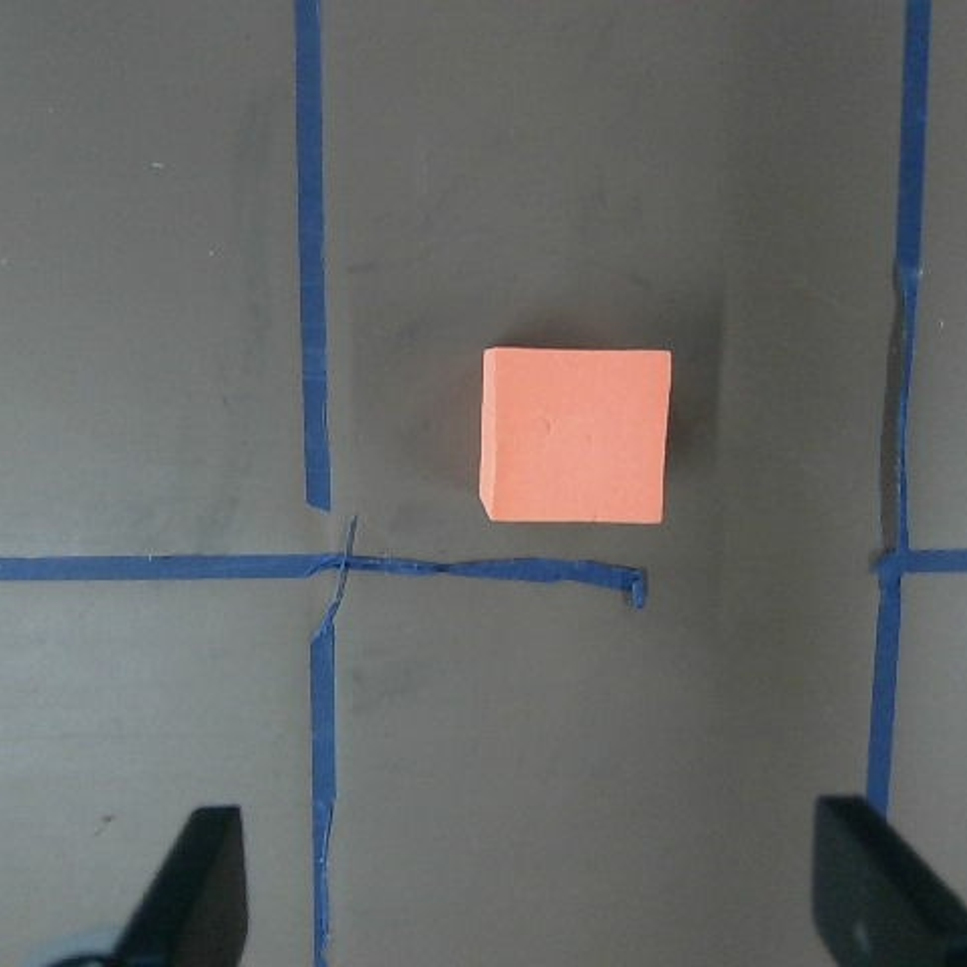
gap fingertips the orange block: 18 centimeters
